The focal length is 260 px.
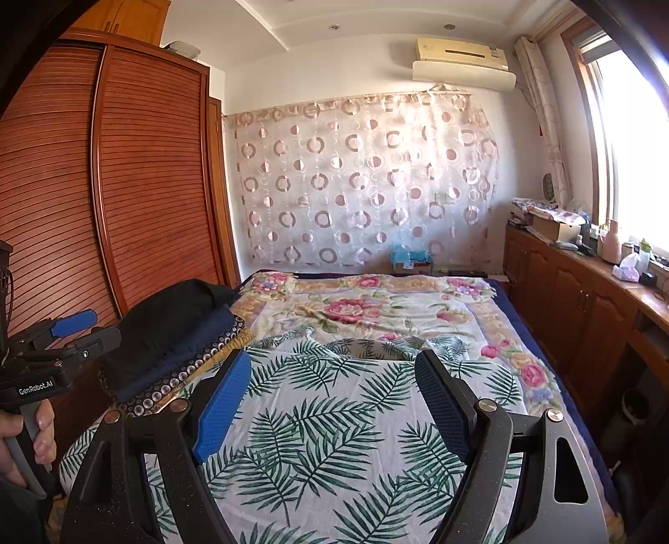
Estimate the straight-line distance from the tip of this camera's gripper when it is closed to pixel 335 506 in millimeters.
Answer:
257

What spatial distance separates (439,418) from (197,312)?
18.07 inches

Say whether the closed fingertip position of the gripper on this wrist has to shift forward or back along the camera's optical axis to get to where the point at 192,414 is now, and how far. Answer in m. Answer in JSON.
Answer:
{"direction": "back", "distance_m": 0.054}

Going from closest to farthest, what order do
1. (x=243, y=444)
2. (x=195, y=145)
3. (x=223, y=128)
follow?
1. (x=243, y=444)
2. (x=195, y=145)
3. (x=223, y=128)

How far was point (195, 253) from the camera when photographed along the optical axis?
1.196 meters

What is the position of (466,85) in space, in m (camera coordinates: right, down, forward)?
(1.062, -1.606, 1.433)

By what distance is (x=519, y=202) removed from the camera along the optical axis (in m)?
1.574

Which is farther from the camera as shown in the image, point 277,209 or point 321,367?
point 277,209

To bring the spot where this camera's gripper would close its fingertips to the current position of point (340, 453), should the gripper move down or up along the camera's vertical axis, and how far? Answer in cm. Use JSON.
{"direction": "down", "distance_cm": 19.9}

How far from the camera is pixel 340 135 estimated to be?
1.844 m

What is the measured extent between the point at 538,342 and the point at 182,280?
2.100 meters

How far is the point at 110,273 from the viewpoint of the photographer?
68.0 centimetres

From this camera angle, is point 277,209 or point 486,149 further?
point 277,209

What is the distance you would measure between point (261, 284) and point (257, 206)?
1.020 metres

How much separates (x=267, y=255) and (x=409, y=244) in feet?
4.198

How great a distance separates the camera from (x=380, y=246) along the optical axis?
7.025 feet

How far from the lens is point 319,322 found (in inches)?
45.12

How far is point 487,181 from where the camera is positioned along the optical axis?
5.642 ft

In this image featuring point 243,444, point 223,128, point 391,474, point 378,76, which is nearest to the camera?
point 391,474

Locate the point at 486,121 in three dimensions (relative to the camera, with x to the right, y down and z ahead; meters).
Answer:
(1.209, -1.310, 1.523)

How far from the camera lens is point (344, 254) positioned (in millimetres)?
2232

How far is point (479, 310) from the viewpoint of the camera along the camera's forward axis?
1.106 metres

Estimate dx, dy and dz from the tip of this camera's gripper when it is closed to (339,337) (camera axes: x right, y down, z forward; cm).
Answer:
(2.0, 16.6, 89.0)

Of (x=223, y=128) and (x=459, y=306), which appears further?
(x=223, y=128)

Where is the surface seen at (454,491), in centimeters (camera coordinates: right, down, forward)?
(15.2, 25.9, 22.8)

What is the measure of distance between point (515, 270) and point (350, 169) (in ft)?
5.025

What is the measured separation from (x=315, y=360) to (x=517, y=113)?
7.843ft
